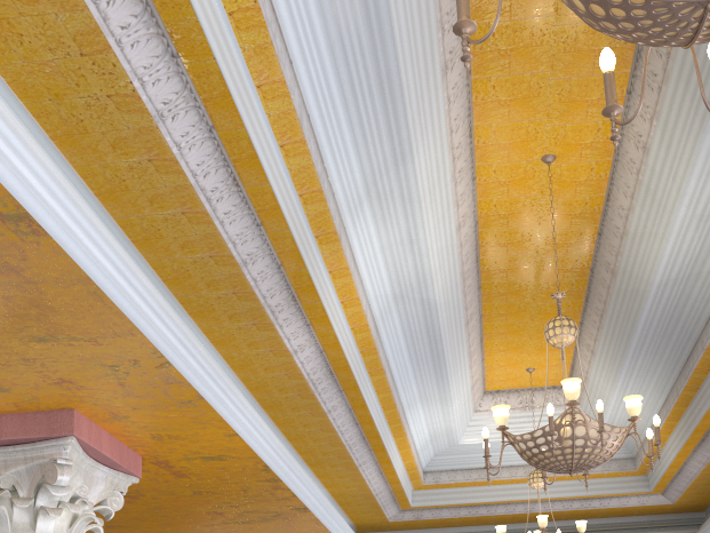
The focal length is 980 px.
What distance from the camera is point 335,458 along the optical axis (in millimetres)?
8783

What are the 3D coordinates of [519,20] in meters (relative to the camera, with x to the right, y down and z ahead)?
(0.85, -1.21, 5.52)

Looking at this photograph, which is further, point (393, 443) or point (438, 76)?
point (393, 443)

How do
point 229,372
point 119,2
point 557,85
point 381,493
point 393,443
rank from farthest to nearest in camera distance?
point 381,493 → point 393,443 → point 229,372 → point 557,85 → point 119,2

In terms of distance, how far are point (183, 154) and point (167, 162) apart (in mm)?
81

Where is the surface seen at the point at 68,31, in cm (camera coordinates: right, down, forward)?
(-96, -75, 372)

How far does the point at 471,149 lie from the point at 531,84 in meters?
0.66

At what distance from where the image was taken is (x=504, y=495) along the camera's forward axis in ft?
36.6

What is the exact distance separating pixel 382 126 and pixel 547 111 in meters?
1.28

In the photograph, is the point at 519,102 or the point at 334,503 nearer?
the point at 519,102

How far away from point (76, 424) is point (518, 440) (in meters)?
2.55

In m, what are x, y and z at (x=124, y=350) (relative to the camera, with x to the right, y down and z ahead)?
(-1.10, 0.40, 4.82)

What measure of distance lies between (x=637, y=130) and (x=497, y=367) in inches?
170

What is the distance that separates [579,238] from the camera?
7.64 metres

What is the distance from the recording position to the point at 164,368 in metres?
5.05

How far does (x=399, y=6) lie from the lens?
15.6ft

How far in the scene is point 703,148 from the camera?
223 inches

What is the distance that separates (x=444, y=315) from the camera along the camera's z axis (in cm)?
777

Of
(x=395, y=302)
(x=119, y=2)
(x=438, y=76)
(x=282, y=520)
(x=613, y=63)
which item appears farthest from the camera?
(x=282, y=520)

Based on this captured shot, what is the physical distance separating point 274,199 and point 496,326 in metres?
4.59

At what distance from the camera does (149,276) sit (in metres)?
5.40

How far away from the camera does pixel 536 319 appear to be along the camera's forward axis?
9012 mm

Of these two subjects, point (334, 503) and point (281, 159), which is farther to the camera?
point (334, 503)
